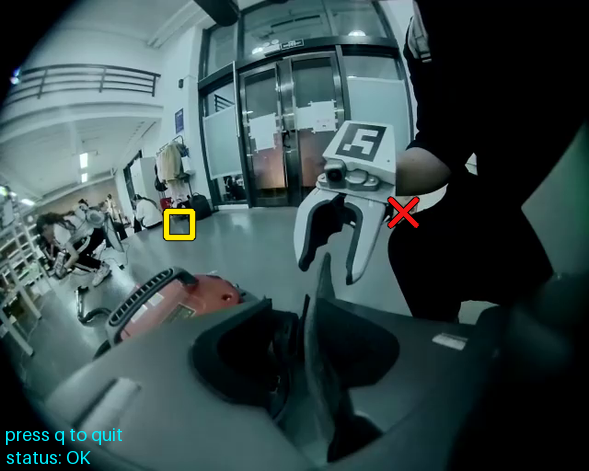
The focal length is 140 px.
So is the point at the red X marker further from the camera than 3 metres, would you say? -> No.
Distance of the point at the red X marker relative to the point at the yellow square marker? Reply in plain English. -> 3.20 metres
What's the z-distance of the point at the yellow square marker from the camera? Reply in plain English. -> 1.93 metres.
